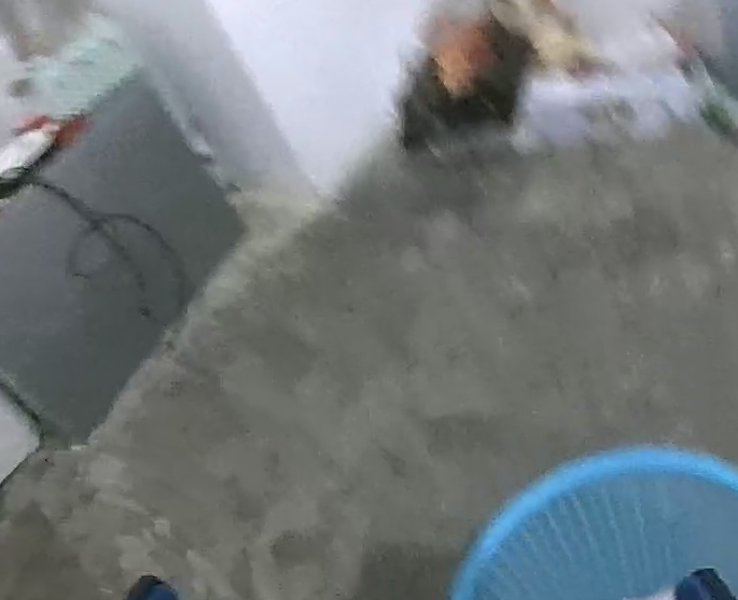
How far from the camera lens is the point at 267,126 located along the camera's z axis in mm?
1252

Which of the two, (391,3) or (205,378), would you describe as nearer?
(205,378)

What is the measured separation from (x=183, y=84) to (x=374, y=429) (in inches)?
32.13

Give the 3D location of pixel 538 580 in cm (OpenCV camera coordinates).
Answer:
(12.8, 21.1, 46.1)

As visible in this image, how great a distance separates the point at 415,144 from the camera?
1194 millimetres

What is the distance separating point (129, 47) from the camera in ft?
3.800

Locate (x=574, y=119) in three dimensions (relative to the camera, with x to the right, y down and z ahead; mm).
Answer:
(353, -330, 1111)

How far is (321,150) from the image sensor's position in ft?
4.315

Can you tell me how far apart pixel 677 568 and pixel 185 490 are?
695 millimetres

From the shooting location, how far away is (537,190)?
1077 mm

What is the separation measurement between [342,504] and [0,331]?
0.644 metres

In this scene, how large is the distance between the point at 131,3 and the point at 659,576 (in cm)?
127.8

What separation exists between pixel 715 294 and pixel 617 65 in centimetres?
52.7

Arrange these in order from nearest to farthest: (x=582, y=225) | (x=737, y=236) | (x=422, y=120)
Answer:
(x=737, y=236) → (x=582, y=225) → (x=422, y=120)

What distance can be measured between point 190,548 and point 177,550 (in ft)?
0.071

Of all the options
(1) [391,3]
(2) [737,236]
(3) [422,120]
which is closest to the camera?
(2) [737,236]

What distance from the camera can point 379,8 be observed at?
1351mm

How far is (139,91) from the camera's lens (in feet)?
3.687

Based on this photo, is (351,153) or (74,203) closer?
(74,203)

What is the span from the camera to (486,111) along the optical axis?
1102 millimetres

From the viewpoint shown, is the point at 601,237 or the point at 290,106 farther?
the point at 290,106

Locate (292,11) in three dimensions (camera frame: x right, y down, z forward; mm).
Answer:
(-155, -563, 1201)

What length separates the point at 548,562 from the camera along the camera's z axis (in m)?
0.465
